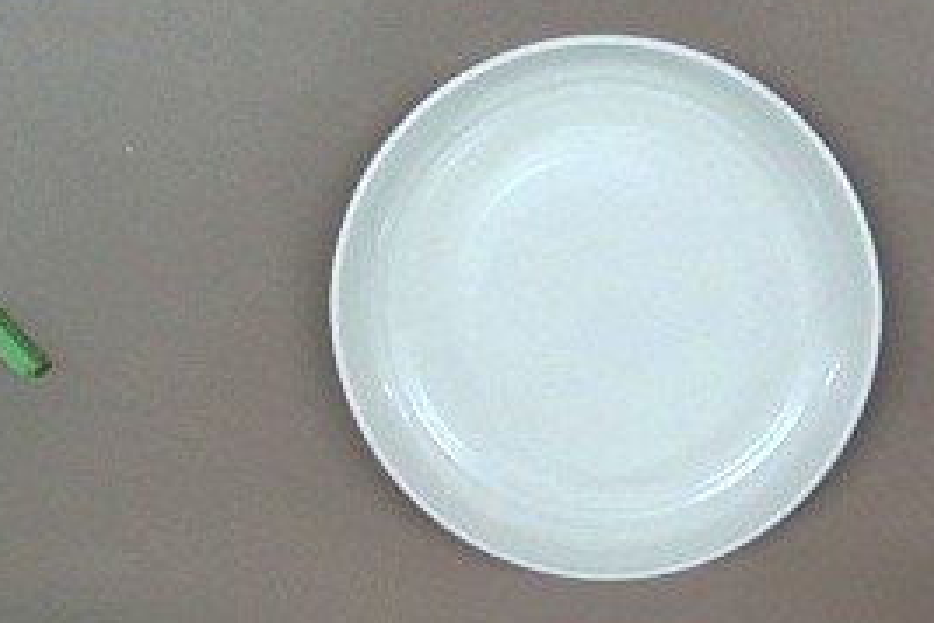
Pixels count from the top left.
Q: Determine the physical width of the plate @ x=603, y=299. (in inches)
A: Close to 8in.
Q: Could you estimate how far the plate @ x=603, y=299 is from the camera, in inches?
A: I'd say 20in.
